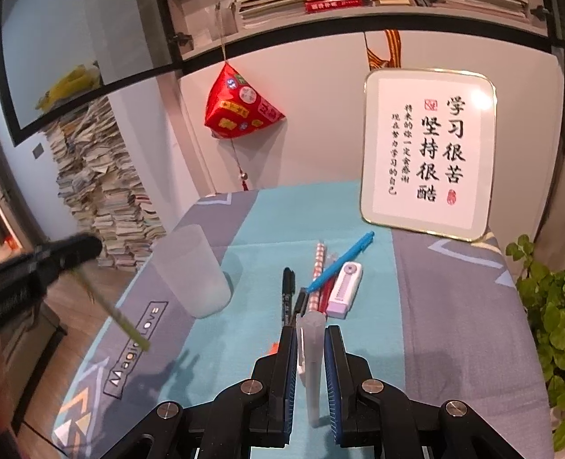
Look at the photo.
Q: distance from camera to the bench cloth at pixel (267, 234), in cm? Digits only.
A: 44.1
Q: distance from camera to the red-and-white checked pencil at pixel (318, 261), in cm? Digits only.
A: 34.8
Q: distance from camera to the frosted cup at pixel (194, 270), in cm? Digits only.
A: 29.3
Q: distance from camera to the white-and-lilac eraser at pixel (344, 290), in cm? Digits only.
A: 29.2
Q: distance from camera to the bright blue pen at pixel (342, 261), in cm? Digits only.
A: 32.9
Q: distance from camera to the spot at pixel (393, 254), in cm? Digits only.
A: 33.6
